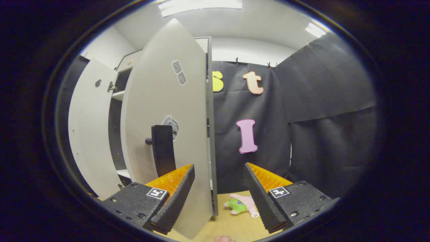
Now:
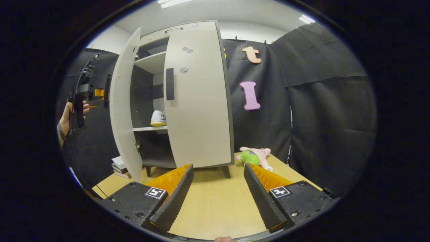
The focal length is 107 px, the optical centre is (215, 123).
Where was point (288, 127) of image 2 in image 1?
[285, 165]
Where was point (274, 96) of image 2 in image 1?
[274, 135]
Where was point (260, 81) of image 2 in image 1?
[260, 117]
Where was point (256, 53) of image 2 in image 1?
[258, 81]
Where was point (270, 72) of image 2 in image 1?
[272, 104]
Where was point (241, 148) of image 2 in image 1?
[230, 195]
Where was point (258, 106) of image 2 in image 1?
[255, 148]
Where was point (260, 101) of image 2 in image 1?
[257, 142]
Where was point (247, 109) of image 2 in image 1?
[242, 152]
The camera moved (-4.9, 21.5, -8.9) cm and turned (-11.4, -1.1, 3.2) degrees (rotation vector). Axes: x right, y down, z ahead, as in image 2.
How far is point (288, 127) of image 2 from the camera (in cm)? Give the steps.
In image 1: (285, 165)
Lens distortion: too large to triangulate
Depth ≈ 94.7 cm
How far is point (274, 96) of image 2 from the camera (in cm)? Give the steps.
In image 1: (274, 135)
Lens distortion: too large to triangulate
Depth ≈ 91.1 cm
